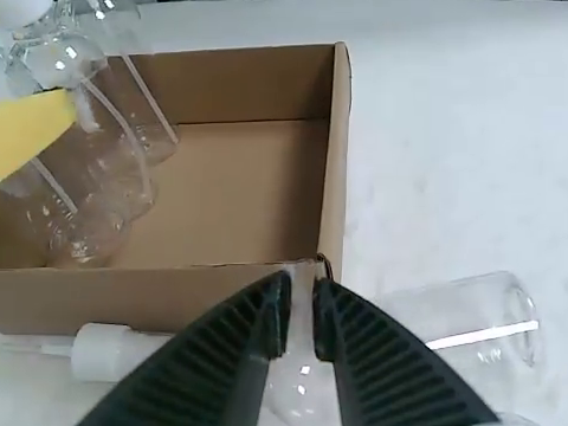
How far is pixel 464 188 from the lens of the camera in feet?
0.95

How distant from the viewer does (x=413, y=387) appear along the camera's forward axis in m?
0.09

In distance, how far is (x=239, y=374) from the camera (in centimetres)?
10.3

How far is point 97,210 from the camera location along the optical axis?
0.953ft

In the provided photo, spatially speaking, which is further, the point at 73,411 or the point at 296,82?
the point at 296,82

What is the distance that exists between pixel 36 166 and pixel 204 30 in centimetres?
25.1

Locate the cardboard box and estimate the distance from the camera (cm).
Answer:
(234, 175), 31.9 cm

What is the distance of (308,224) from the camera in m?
0.28

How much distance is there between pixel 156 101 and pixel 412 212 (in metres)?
0.17

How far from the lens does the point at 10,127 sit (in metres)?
0.18

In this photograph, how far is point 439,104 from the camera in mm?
346

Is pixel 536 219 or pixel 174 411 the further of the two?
pixel 536 219

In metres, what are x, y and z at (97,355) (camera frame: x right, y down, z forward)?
(-0.075, 0.058, 0.225)

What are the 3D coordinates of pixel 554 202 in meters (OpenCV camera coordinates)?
(0.143, -0.005, 0.273)

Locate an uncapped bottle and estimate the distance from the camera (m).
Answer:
(476, 326), 0.228 m

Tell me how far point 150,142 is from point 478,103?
0.688 feet

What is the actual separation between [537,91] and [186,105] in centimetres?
23.0

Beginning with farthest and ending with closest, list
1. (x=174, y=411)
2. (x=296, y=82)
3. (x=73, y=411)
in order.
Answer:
(x=296, y=82), (x=73, y=411), (x=174, y=411)

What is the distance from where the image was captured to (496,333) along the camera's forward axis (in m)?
0.22
